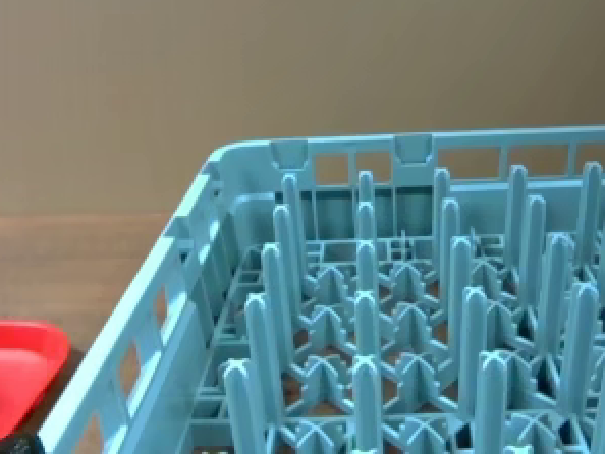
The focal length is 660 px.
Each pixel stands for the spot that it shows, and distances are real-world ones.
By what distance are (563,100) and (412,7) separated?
0.16 m

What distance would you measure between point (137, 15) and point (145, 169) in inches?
5.62

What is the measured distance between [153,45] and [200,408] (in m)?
0.35

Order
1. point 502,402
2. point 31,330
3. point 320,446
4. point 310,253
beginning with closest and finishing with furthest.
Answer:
1. point 502,402
2. point 320,446
3. point 31,330
4. point 310,253

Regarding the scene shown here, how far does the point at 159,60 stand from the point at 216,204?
199 mm

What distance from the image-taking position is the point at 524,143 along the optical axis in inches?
18.84

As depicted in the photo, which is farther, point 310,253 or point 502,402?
point 310,253

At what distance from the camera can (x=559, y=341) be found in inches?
14.95

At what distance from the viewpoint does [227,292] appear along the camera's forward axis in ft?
1.57

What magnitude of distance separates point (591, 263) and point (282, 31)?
32.1 centimetres

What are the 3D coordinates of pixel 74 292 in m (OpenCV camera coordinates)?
(-0.175, 0.050, 0.532)

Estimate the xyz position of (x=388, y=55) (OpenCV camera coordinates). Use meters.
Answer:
(0.076, -0.150, 0.575)

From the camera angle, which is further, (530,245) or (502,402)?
(530,245)

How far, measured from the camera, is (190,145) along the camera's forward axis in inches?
24.80

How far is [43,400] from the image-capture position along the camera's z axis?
409 mm

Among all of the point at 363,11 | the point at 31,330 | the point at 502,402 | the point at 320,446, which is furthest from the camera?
the point at 363,11

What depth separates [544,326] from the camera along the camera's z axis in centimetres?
37.7

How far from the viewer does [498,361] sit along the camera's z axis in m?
0.26

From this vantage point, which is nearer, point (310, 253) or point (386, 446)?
point (386, 446)

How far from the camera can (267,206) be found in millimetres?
518

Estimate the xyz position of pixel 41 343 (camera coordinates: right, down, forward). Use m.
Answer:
(-0.170, 0.076, 0.452)

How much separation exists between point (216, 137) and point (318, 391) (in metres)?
0.32

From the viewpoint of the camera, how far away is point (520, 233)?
1.574ft
